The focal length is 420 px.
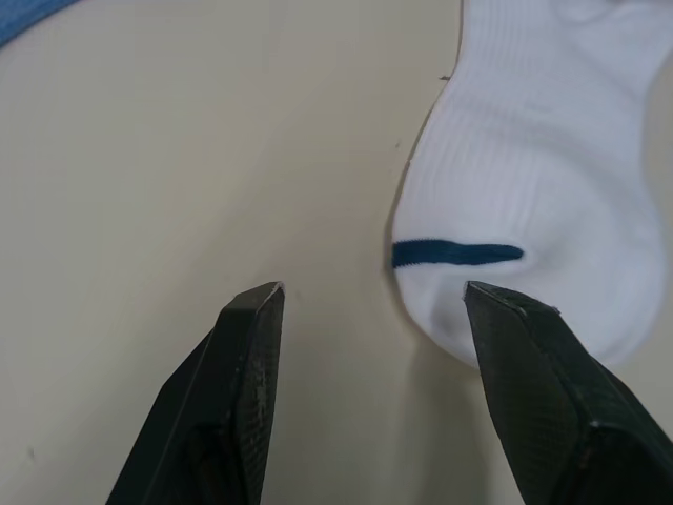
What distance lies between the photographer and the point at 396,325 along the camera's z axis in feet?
0.386

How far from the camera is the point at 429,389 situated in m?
0.110

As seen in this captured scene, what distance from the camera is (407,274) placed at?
0.410 feet

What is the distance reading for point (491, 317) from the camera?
0.084 m

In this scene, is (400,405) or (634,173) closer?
(400,405)

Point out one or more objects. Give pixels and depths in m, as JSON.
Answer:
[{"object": "white sock", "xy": [547, 189], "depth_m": 0.143}]

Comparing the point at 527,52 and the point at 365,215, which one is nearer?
the point at 365,215

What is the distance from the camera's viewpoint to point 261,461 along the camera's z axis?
7.2 centimetres

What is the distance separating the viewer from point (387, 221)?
135 mm

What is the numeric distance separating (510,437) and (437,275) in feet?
0.187

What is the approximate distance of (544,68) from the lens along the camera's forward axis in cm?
18.5

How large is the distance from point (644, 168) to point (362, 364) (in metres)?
0.132

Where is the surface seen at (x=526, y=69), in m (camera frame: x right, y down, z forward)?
(0.084, -0.081, 0.183)

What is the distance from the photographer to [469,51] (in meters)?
0.188

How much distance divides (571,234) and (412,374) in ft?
0.233

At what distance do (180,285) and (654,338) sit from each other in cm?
13.9

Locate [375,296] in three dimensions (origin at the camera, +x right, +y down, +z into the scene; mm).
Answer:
(11, 13, 122)

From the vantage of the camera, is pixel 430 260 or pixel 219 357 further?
pixel 430 260
